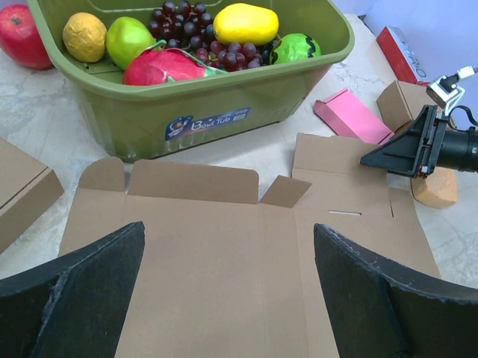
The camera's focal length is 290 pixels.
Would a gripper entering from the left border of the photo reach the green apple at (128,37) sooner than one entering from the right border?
Yes

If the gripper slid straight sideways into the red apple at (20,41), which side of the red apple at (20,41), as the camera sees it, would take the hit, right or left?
Right

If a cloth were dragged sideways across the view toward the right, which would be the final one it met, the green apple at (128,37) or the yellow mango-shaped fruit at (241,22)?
The yellow mango-shaped fruit

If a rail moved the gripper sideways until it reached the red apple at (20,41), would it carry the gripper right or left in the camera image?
Left

